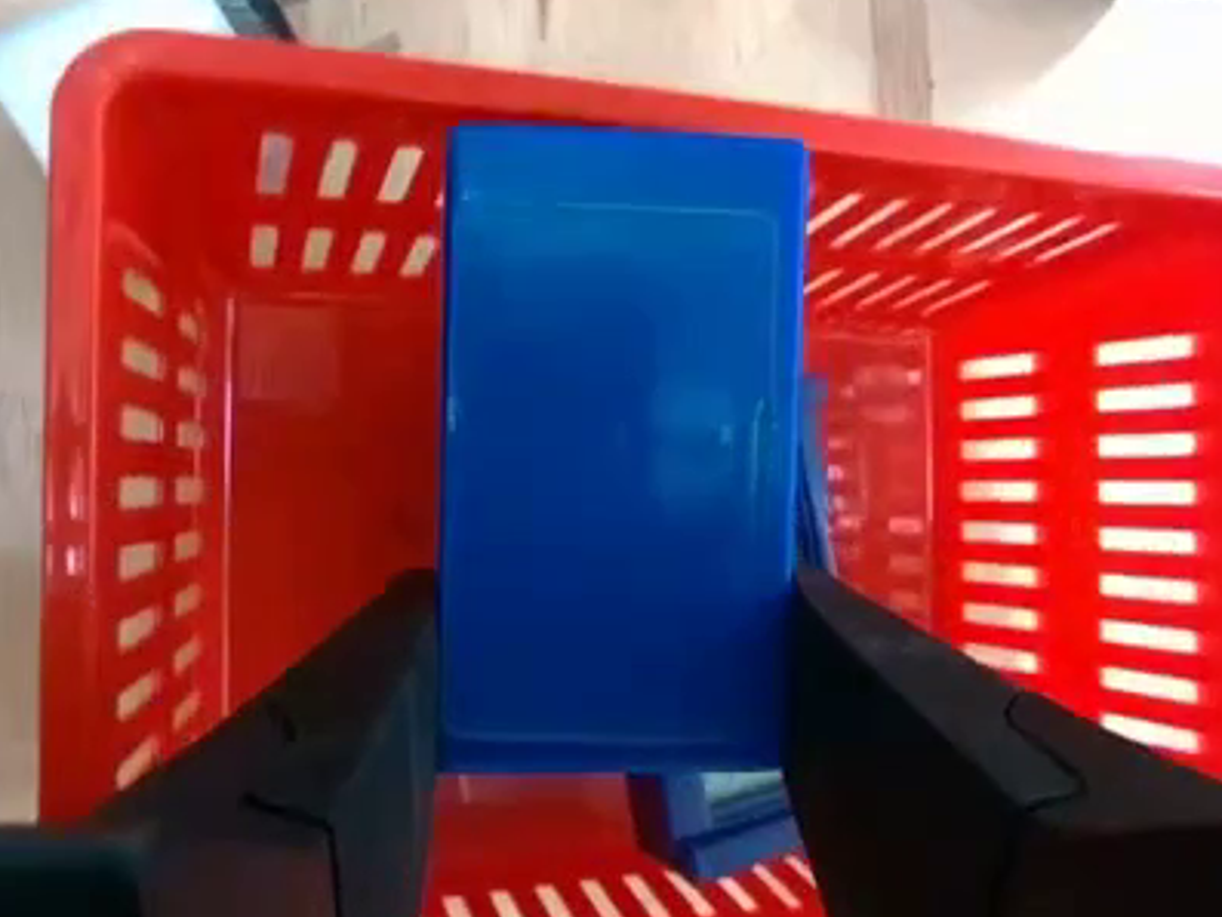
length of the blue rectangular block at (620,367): 6.2 centimeters
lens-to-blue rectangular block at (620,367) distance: 9.8 centimeters
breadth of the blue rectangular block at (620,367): 3.4 centimeters
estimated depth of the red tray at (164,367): 11.3 centimeters
